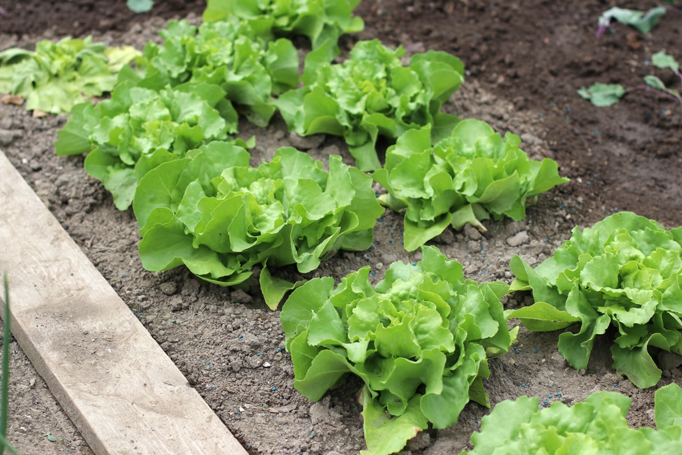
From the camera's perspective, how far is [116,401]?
2702 millimetres

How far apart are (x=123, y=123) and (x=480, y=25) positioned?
8.34 ft

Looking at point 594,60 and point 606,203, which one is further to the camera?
point 594,60

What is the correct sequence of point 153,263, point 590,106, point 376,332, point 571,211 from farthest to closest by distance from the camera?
point 590,106 > point 571,211 > point 153,263 > point 376,332

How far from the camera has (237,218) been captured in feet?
9.68

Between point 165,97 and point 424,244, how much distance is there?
1531mm

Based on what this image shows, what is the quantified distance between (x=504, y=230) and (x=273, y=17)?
2.05 m

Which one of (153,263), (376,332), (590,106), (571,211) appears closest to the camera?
(376,332)

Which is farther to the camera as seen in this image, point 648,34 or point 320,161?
point 648,34

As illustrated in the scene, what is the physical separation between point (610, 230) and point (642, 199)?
0.90 meters

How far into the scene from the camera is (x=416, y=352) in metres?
2.55

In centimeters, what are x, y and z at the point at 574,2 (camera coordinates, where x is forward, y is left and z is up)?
(517, -165, 159)

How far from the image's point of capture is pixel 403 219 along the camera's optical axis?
362cm

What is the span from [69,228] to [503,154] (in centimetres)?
215

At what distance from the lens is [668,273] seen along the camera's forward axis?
2.81m

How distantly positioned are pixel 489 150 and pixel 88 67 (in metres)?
2.54

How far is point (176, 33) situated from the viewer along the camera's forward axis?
4361 millimetres

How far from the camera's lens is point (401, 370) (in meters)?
2.54

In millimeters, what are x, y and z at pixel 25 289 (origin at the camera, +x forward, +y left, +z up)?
(3134, 1356, -265)

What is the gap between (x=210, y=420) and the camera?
2.64m

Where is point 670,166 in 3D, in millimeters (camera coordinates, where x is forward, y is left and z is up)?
(4072, -1838, 339)

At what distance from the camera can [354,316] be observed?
8.68 ft
